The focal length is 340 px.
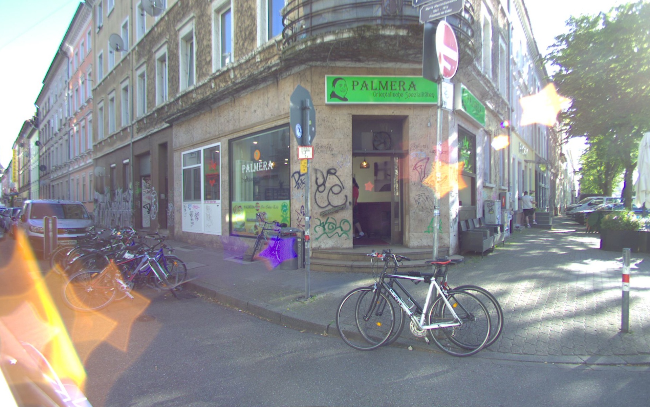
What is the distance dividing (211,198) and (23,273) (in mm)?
5072

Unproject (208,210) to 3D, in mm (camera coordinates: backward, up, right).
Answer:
(-10831, -238, -3588)

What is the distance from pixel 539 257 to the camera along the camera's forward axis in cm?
790

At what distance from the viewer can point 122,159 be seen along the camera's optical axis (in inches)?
702

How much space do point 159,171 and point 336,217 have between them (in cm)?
1001

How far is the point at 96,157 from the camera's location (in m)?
21.6

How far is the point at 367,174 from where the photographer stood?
1209 cm

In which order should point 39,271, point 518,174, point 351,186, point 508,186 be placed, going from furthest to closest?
point 518,174 → point 508,186 → point 39,271 → point 351,186

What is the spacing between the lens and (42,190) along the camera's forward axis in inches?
1619

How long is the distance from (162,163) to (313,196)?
963cm

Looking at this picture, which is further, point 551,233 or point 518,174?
point 518,174

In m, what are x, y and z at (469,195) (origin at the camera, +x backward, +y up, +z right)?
(-9.65, 0.18, 4.28)

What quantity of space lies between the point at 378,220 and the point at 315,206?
2680mm

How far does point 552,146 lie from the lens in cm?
3469

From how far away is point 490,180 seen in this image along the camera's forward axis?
11659 millimetres

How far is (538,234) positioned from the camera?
13.8m

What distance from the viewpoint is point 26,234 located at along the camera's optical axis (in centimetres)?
971

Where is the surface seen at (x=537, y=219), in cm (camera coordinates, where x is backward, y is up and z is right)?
(-1790, -89, 1154)

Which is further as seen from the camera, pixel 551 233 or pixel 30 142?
pixel 30 142

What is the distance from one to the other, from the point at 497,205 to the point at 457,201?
301cm

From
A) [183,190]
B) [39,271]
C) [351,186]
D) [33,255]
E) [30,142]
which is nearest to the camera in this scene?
[351,186]

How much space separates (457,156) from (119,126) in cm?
1753

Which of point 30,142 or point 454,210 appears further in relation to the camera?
point 30,142
